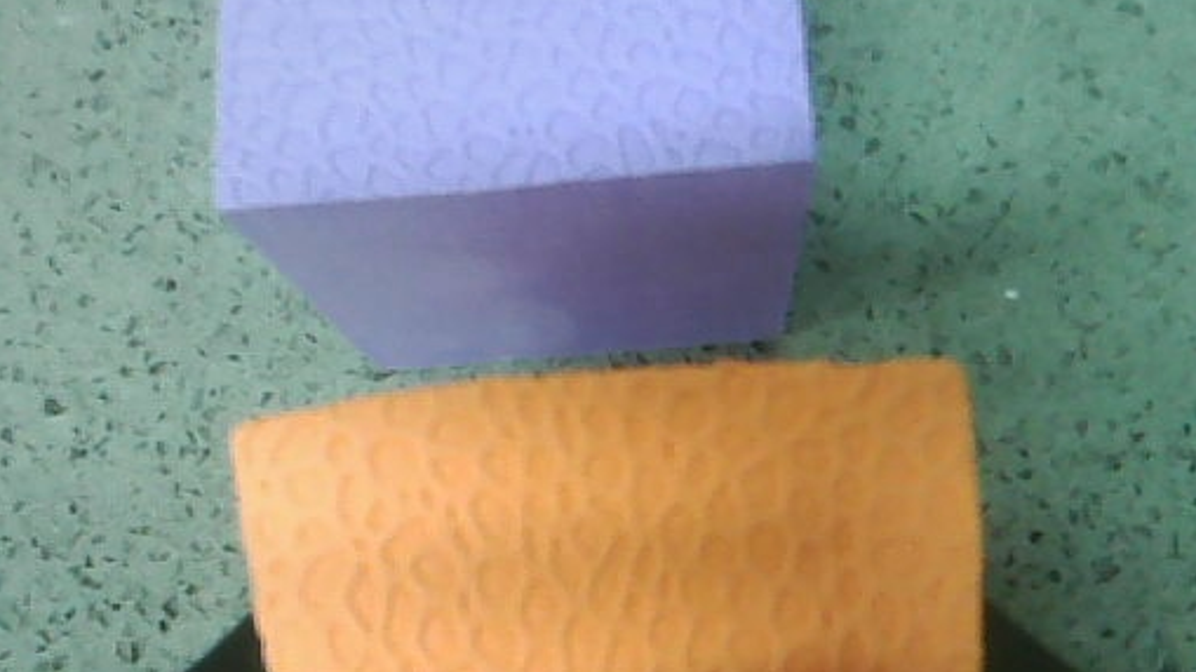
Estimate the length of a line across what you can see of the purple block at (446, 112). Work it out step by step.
Actual span ≈ 6.0 cm
Opposite edges: (219, 112), (809, 112)
Span in the image = 809 − 219 = 590 px
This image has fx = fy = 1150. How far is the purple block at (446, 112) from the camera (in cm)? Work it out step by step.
Distance = focal length × actual span ÷ span in the image = 1150 × 6.0 ÷ 590 = 11.7 cm
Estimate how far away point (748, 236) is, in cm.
12.9
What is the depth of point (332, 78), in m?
0.119
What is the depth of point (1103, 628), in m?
0.152
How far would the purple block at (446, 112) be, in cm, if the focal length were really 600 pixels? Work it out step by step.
Distance = focal length × actual span ÷ span in the image = 600 × 6.0 ÷ 590 = 6.1 cm
